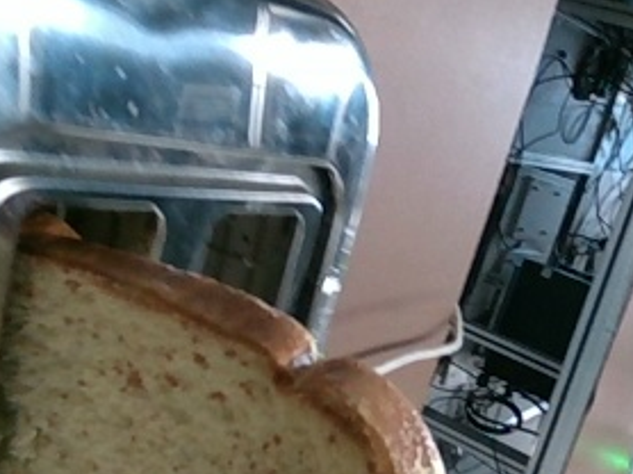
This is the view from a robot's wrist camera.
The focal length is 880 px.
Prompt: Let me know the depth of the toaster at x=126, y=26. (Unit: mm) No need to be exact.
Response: 172 millimetres

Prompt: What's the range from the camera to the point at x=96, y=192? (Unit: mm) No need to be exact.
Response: 179 millimetres

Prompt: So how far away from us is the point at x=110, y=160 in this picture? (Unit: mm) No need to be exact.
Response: 178 millimetres

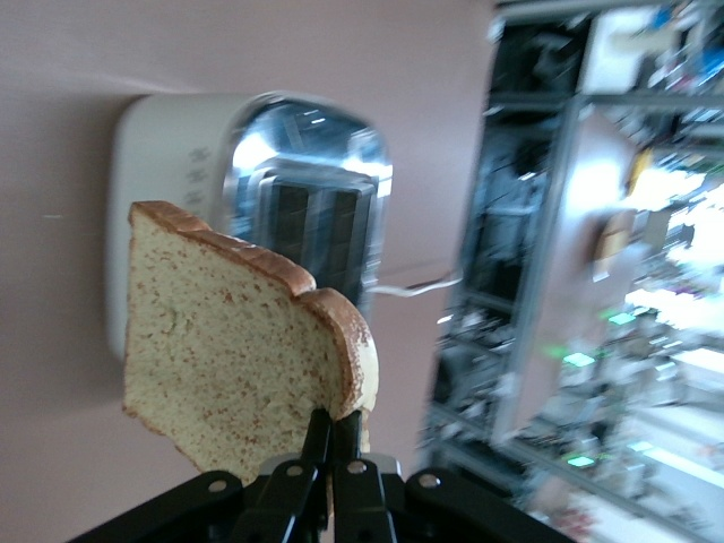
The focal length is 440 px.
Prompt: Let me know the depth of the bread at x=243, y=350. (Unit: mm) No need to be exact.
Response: 170 millimetres

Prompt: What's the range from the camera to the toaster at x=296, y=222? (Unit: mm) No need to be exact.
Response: 296 millimetres

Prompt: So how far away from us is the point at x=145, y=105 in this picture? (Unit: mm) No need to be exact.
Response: 339 millimetres

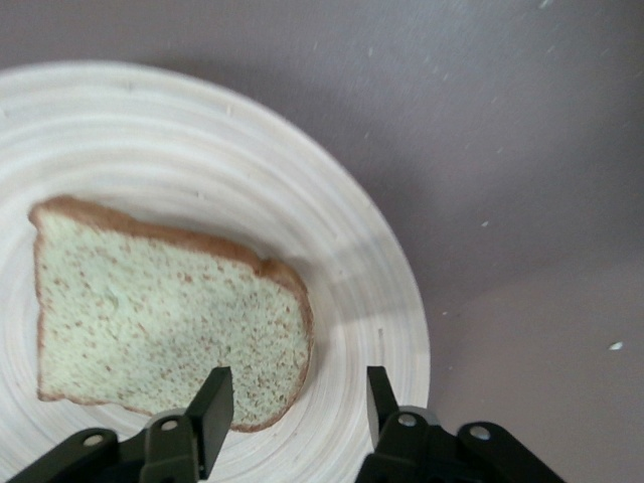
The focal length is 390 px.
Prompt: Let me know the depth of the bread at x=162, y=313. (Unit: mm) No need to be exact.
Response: 193 millimetres

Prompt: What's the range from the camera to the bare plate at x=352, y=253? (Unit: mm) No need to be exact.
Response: 179 millimetres

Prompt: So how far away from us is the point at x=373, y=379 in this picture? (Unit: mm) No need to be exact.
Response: 143 millimetres

